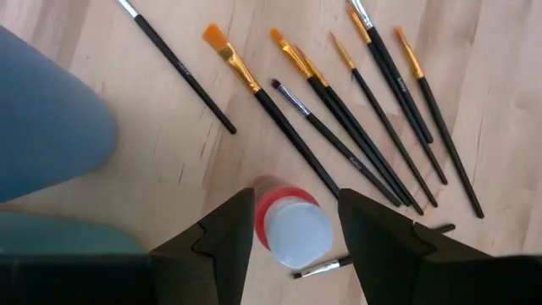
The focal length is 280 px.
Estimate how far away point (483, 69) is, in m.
0.232
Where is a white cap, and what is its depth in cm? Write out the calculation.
Pixel: (296, 221)
Edge pixels: (277, 200), (316, 259)
Apparent size = √((316 − 277)² + (259 − 200)²) = 71 px
Actual size ≈ 2.8 cm
Depth = focal length × actual size / apparent size = 280 × 2.8 / 71 = 11.0 cm
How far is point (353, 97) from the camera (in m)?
0.215
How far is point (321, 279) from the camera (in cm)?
21.3
